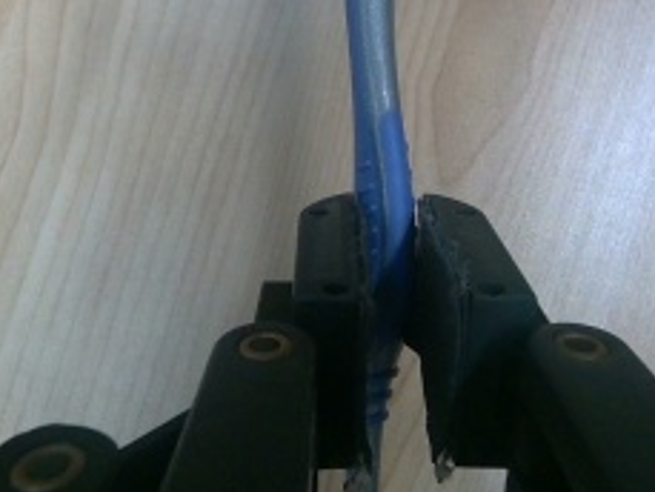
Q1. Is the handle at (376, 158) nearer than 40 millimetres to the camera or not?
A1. No

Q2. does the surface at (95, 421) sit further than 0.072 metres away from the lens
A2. Yes

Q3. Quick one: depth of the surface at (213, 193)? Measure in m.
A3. Around 0.163 metres

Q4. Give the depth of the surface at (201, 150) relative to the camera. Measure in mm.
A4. Around 164 millimetres

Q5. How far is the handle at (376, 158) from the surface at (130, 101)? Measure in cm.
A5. Around 10.5 centimetres

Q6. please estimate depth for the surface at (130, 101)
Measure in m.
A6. Around 0.168 metres

